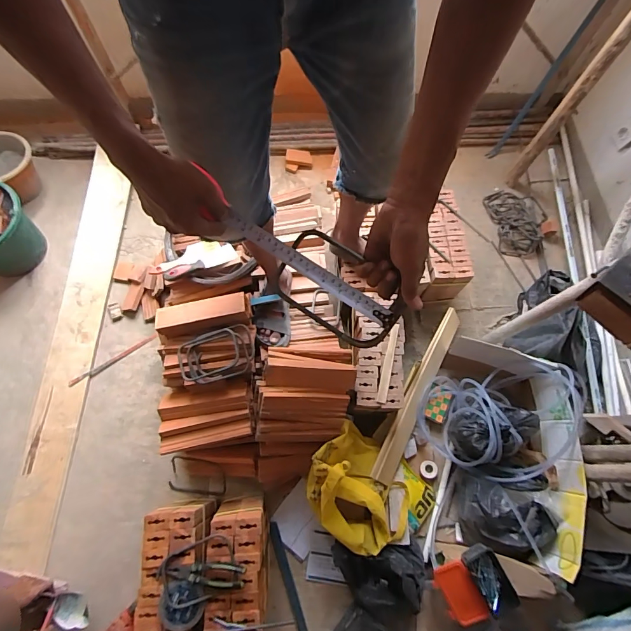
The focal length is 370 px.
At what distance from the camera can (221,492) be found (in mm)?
1146

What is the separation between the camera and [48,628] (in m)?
0.944

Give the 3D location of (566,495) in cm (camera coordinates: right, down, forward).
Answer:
(66.2, 47.5, 98.3)

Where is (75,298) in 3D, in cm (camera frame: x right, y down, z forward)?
(-84.9, -6.1, 133.1)

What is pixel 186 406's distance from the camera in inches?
38.90

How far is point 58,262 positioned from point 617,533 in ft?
6.546

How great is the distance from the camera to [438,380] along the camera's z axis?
1.255 m

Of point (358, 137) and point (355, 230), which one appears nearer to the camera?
point (358, 137)

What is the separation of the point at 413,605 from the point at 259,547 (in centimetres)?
41.7

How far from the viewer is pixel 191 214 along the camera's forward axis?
43.7 cm

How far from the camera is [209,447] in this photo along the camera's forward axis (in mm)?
1126

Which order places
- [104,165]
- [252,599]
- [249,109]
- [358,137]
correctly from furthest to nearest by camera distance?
[104,165], [252,599], [358,137], [249,109]

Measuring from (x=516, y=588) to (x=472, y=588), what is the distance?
4.17 inches

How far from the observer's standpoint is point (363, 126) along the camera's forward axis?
2.035 feet

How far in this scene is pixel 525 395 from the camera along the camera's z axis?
1207 millimetres

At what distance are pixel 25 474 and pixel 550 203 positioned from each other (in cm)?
209.9

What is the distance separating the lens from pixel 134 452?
1.188 m

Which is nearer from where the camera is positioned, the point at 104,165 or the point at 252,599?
the point at 252,599

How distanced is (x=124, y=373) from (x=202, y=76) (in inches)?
41.31

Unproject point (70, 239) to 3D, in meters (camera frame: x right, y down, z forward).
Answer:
(-0.926, -0.289, 1.423)

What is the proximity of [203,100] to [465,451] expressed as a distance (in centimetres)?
107.3

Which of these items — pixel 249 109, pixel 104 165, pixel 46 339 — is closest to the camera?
pixel 249 109

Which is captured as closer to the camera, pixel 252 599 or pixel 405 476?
pixel 252 599
